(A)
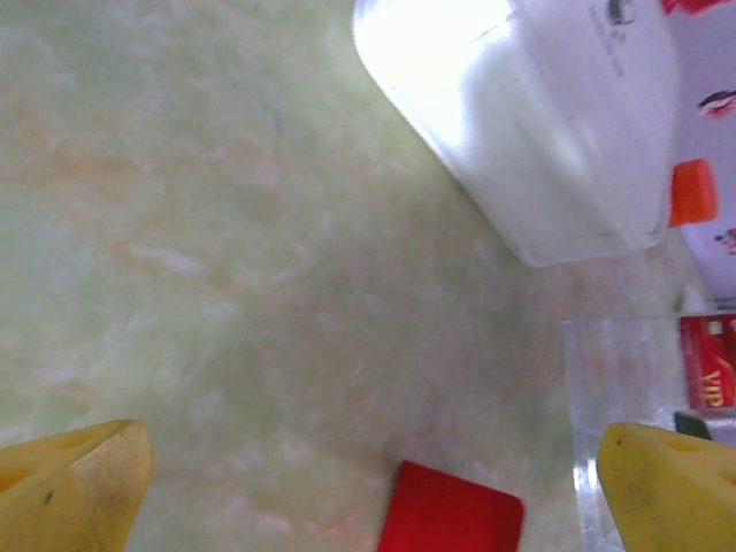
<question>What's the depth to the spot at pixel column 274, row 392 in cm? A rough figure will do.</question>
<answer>~21 centimetres</answer>
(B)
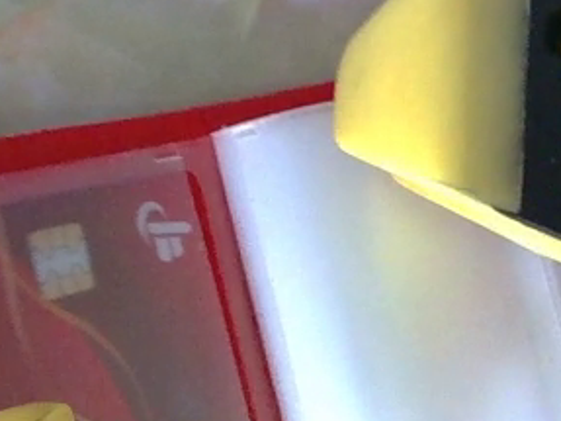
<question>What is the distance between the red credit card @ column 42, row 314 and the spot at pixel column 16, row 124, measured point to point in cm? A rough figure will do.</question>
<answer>~3 centimetres</answer>
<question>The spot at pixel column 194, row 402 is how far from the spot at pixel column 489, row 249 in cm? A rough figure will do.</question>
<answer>~7 centimetres</answer>
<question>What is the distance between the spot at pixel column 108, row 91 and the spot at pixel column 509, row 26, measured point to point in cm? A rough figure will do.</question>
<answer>~9 centimetres</answer>
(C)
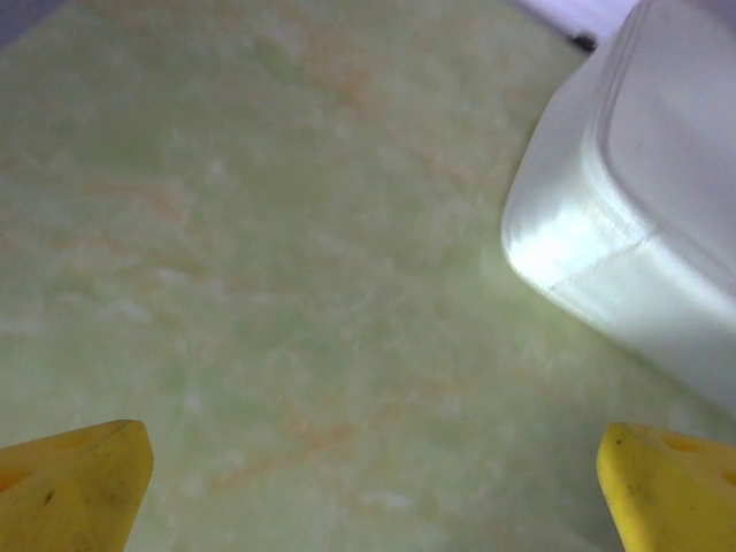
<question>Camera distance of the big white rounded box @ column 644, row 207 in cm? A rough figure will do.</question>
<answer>~23 centimetres</answer>
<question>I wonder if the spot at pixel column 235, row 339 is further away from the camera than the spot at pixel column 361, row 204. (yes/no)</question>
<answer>No</answer>
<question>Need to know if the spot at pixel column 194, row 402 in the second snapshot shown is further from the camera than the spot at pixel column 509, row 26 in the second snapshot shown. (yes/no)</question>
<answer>Yes</answer>
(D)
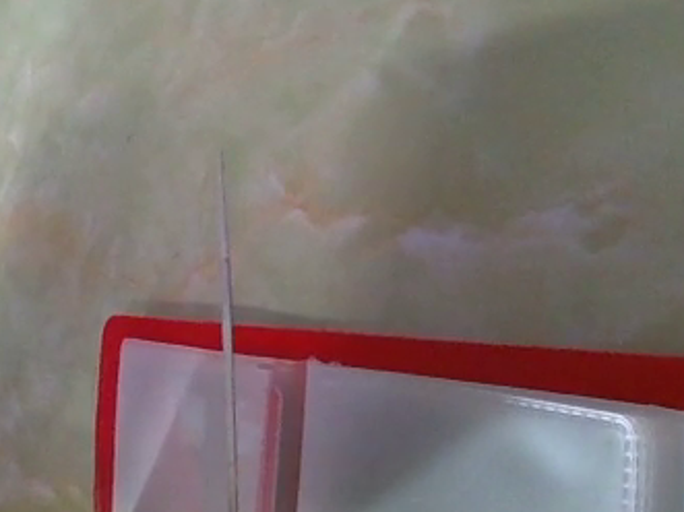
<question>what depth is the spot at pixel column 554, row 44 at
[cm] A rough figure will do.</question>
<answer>~13 centimetres</answer>
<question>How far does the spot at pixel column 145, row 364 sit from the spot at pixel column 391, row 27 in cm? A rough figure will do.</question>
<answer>~9 centimetres</answer>
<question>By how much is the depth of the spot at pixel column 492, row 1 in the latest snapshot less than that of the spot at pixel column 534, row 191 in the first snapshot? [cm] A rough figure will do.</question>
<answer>15 centimetres</answer>
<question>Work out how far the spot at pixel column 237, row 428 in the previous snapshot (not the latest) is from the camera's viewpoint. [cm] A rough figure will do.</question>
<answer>~22 centimetres</answer>
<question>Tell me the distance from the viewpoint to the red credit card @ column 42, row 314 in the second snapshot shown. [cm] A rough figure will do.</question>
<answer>~13 centimetres</answer>
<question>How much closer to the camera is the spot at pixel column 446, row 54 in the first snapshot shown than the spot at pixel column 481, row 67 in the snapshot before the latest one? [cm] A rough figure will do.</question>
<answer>13 centimetres</answer>
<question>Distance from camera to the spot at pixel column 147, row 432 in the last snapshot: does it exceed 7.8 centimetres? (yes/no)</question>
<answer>Yes</answer>
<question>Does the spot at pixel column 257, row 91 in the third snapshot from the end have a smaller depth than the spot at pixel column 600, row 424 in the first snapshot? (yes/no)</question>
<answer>Yes</answer>
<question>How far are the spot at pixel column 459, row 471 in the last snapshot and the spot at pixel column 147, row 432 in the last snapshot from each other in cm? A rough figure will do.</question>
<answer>~9 centimetres</answer>
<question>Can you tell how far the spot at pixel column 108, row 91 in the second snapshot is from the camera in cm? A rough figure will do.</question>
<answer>~14 centimetres</answer>
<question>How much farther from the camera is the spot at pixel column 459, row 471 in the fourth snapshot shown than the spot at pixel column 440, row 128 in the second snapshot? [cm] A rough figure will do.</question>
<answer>5 centimetres</answer>
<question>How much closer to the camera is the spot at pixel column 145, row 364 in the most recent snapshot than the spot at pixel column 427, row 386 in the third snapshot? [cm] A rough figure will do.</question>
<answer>7 centimetres</answer>
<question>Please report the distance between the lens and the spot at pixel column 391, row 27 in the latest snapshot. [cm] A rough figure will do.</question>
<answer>~16 centimetres</answer>
